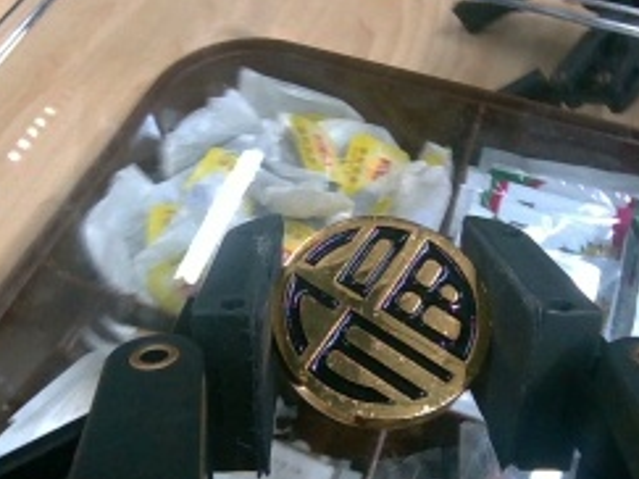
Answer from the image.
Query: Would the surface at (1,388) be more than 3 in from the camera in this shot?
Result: yes
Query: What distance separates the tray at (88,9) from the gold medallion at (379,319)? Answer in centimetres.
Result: My estimate is 35 cm.
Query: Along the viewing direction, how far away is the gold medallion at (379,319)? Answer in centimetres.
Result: I'd estimate 9 cm.
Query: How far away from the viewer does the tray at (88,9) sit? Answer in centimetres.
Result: It's about 36 cm away.
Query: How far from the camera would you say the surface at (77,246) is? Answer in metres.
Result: 0.20 m or so.
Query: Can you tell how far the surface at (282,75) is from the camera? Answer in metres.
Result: Its depth is about 0.25 m.
